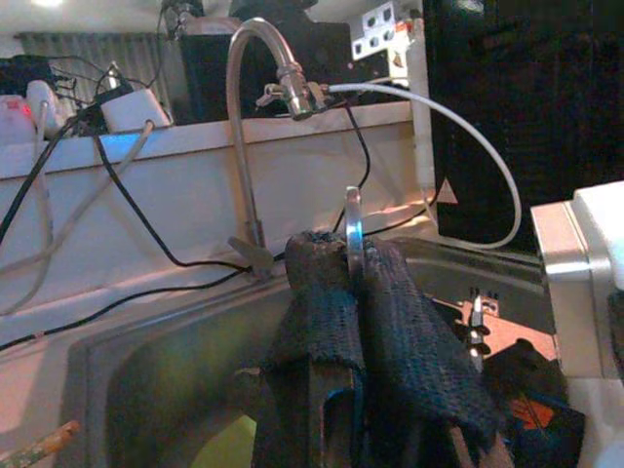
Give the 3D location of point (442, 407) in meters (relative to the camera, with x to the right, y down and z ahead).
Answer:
(0.018, 0.024, 0.054)

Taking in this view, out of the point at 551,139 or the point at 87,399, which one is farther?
the point at 551,139

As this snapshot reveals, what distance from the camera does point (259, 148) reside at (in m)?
0.62

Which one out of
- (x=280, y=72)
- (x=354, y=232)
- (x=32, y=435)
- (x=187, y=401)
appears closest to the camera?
(x=354, y=232)

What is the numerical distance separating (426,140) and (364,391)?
2.028 ft

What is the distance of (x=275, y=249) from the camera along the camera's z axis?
2.161ft

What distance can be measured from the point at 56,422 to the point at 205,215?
1.033ft

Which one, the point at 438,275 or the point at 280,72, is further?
the point at 438,275

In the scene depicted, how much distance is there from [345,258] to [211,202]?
0.52 m

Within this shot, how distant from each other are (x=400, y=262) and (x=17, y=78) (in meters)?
0.57

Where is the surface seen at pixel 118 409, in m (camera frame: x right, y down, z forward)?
(-0.185, 0.164, 0.367)

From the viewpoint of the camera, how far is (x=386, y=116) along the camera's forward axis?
702 millimetres

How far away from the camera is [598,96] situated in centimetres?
43.6

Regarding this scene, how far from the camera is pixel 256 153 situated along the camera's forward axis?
61.6 centimetres

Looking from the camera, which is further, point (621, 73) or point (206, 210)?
point (206, 210)

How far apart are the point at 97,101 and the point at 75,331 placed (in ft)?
0.94

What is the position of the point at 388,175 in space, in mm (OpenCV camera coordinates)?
(143, -116, 758)

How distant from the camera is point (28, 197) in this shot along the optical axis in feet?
1.49

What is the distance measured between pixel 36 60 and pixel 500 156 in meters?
0.61

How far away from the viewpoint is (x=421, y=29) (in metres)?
0.56

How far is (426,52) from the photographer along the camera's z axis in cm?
55.7

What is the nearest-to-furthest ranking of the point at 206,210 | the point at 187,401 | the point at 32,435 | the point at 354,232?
the point at 354,232 < the point at 32,435 < the point at 187,401 < the point at 206,210

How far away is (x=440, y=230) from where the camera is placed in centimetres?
67.6
